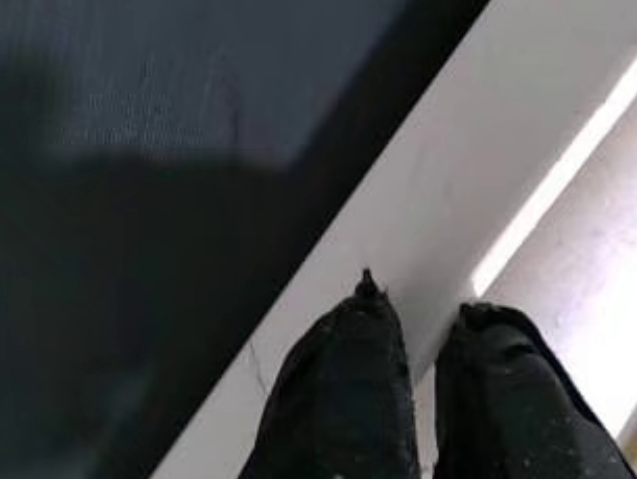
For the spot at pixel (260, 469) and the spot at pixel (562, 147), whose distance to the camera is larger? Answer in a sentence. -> The spot at pixel (562, 147) sits farther back.
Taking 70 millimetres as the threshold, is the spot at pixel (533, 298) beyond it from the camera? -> Yes.
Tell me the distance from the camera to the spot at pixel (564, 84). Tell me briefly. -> Depth: 98 millimetres.
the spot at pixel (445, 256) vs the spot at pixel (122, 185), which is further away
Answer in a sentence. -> It would be the spot at pixel (122, 185).
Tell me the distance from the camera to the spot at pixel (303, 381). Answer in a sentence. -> The camera is 75 millimetres from the spot at pixel (303, 381).
